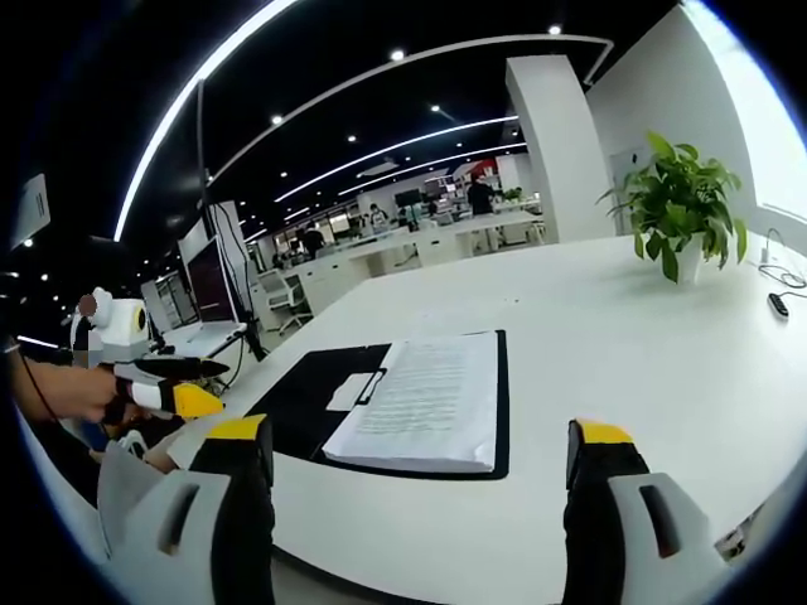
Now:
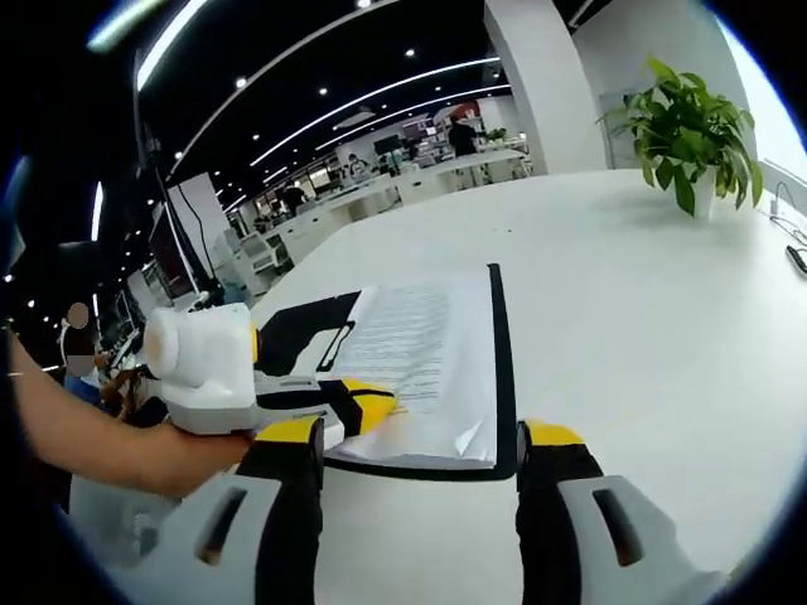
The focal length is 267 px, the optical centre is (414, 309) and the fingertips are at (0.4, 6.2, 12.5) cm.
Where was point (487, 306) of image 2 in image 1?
[494, 363]
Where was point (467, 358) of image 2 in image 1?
[476, 399]
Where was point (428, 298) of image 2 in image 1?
[446, 353]
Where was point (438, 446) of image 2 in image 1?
[452, 455]
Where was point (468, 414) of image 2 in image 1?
[476, 435]
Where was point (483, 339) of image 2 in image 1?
[489, 386]
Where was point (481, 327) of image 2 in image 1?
[488, 377]
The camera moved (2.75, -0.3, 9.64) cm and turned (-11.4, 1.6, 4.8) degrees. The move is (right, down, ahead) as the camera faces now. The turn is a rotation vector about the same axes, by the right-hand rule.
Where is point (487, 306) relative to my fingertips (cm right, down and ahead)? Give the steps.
Same point in image 1: (494, 363)
Lens distortion: small
Corrected for the turn = (494, 363) rotated by (11.4, -1.6, -4.8) degrees = (487, 303)
Parallax in y = 303 - 306 = -3 px, too small to triangulate
Depth ≈ 30.7 cm
Right of the camera ≈ 8.7 cm
Down from the camera ≈ -0.3 cm
Offset = (right, down, depth) - fingertips = (8.7, -0.3, 30.7) - (0.4, 6.2, 12.5) = (8.3, -6.5, 18.2) cm
Between the fingers? no
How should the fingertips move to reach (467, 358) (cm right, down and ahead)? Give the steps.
Same point in image 1: (476, 399)
Lens distortion: too large to triangulate
Depth ≈ 24.6 cm
Right of the camera ≈ 5.0 cm
Down from the camera ≈ 4.7 cm
Offset = (right, down, depth) - fingertips = (5.0, 4.7, 24.6) - (0.4, 6.2, 12.5) = (4.6, -1.5, 12.1) cm
Between the fingers? no
